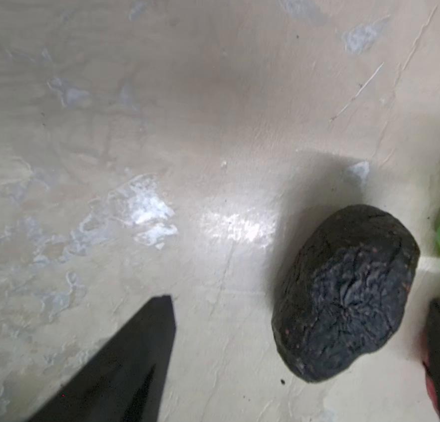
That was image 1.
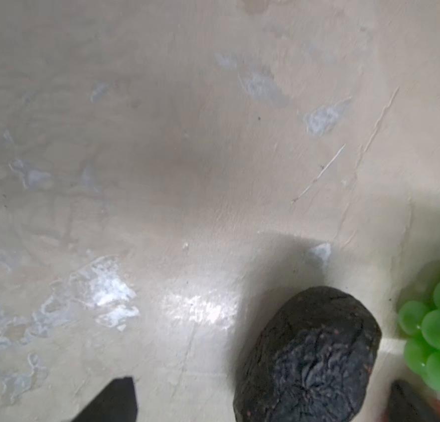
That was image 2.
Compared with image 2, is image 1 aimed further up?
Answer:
no
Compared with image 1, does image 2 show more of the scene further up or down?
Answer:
up
